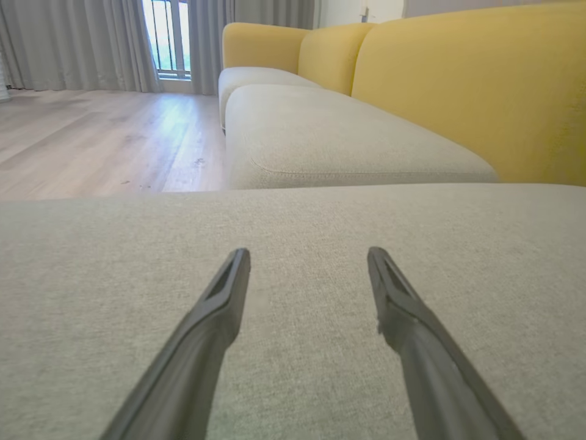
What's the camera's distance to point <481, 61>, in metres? 0.723m
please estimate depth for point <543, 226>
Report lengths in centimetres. 28.1cm
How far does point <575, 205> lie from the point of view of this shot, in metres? 0.355m
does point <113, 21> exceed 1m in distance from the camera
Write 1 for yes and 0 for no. 1
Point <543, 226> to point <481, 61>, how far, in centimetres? 63.6cm
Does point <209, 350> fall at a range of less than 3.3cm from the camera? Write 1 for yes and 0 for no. 0
